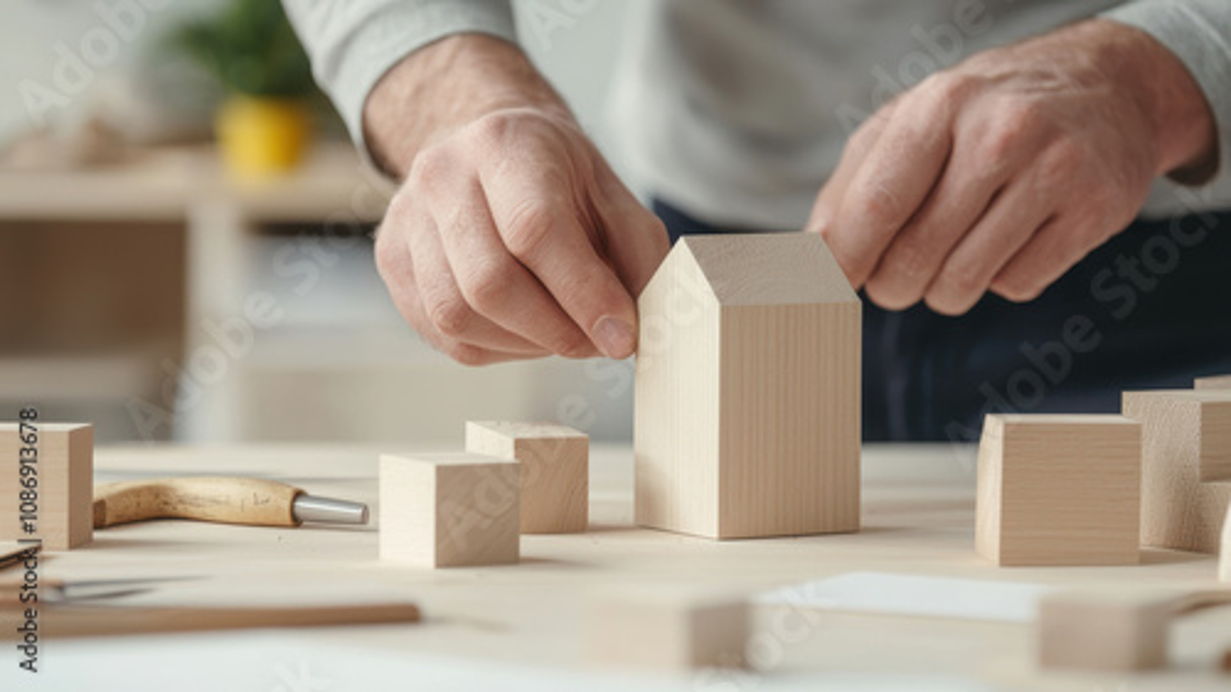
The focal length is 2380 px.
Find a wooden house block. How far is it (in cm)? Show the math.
Location: (749, 390)
Edge pixels: (744, 538), (752, 237)
Apparent size = sqrt((752 - 744)**2 + (538 - 237)**2) = 301 px
True size ~ 11.5 cm
Distance = focal length * true size / apparent size = 2380 * 11.5 / 301 = 90.9 cm
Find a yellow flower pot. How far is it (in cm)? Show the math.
Location: (262, 136)
Edge pixels: (217, 136), (308, 134)
Apparent size = sqrt((308 - 217)**2 + (136 - 134)**2) = 91 px
True size ~ 7.7 cm
Distance = focal length * true size / apparent size = 2380 * 7.7 / 91 = 201.4 cm
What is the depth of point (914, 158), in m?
1.02
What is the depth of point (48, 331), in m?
2.23
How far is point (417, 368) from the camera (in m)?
2.11
